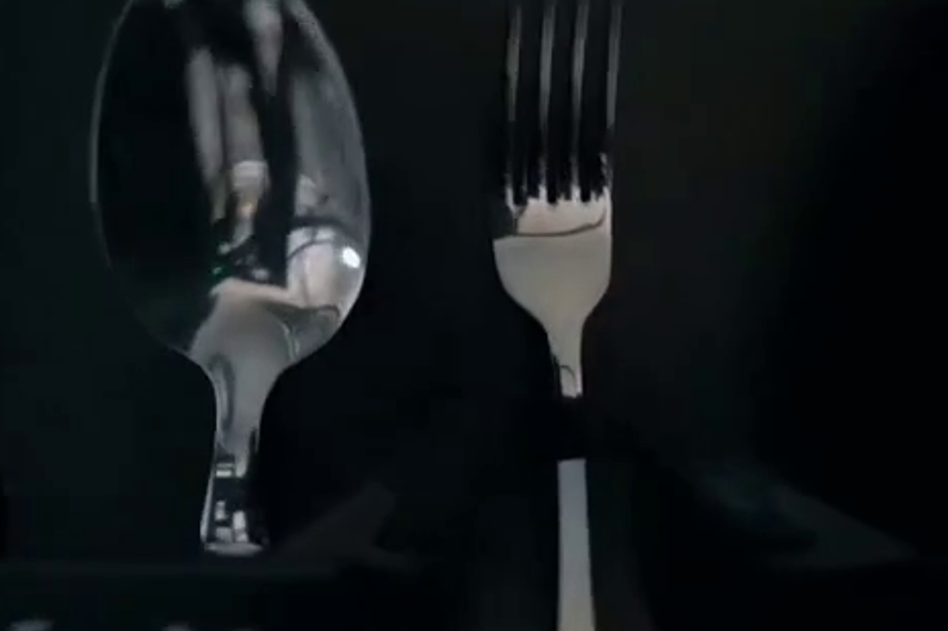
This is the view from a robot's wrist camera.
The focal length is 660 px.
Query: If I drag the spoon at 229,172 straight away from the fork at 550,199, which way does it move in the image, right or left? Return JSON.
Result: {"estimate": "left"}
Query: Which direction, left or right, must x grow across the image so that the fork at 550,199 gets a smaller x than the spoon at 229,172? Return JSON.
Result: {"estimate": "left"}
